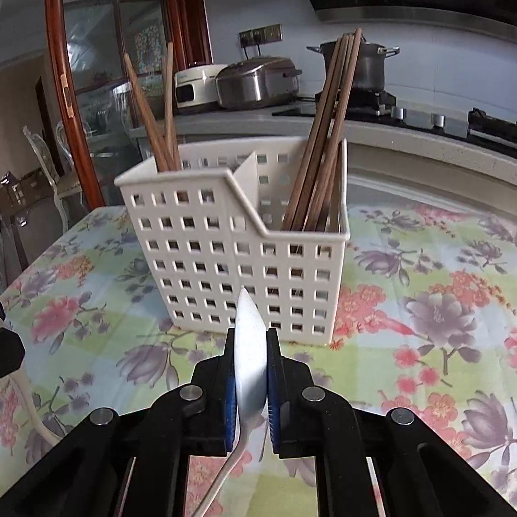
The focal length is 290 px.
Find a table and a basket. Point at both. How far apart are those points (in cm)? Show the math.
Table: at (458, 332), depth: about 21.1 cm
Basket: at (202, 258), depth: about 19.6 cm
Gap across the image: about 23.5 cm
Depth gap = 21.1 - 19.6 = 1.5 cm
Straight-line distance = sqrt(gap across the image^2 + depth gap^2) = sqrt(23.5^2 + 1.5^2) = 23.5 cm
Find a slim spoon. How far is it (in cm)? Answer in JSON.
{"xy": [249, 356], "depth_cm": 9.7}
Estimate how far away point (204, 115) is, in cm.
101.5
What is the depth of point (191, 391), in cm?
8.0
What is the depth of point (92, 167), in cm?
116.7
